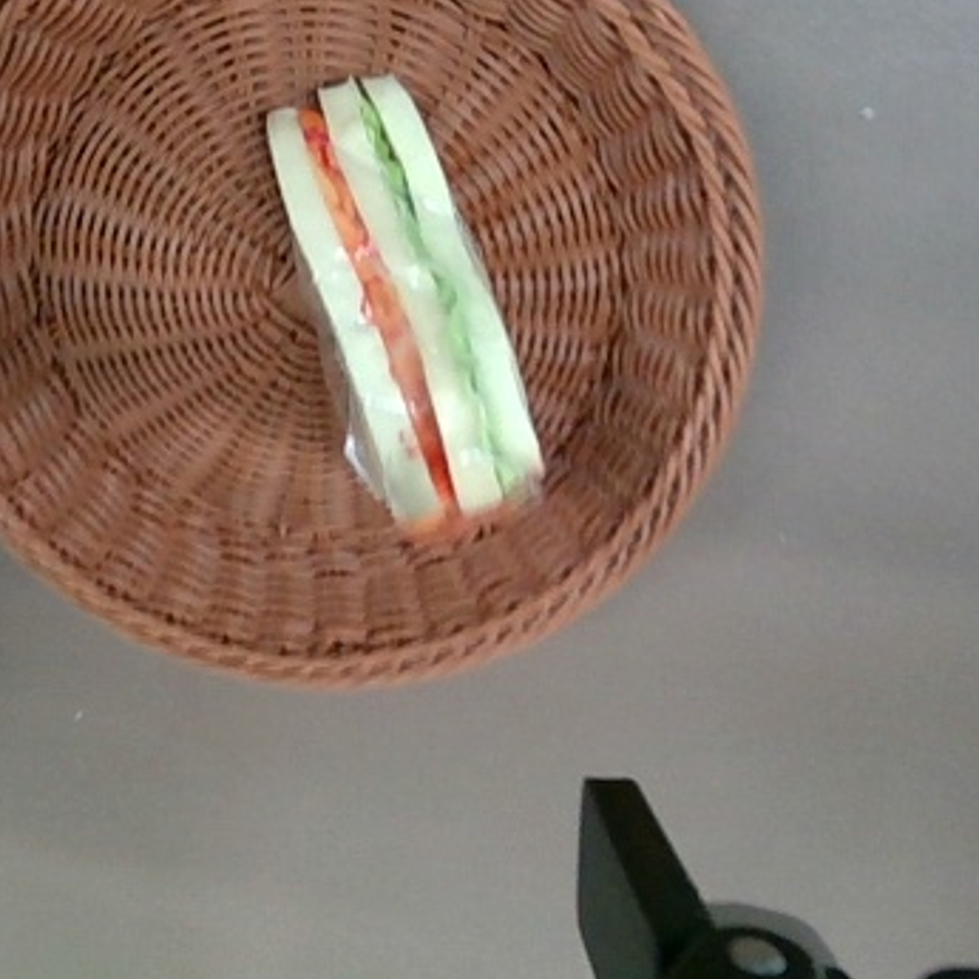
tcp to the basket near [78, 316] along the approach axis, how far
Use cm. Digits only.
27.0
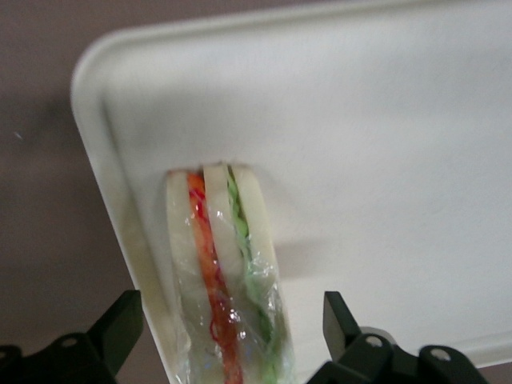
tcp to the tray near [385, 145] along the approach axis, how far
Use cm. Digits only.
2.9
